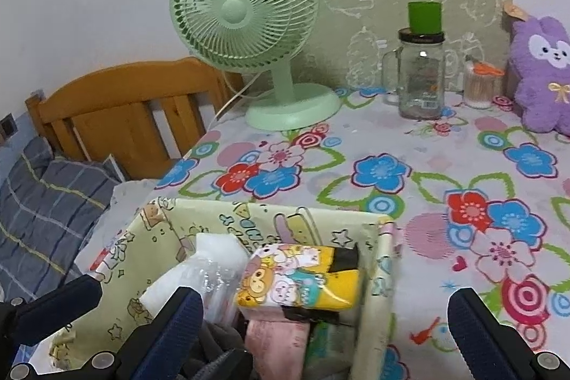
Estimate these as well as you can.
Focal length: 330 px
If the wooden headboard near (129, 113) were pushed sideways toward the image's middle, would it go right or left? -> Right.
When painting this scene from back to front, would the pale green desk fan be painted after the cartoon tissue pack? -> No.
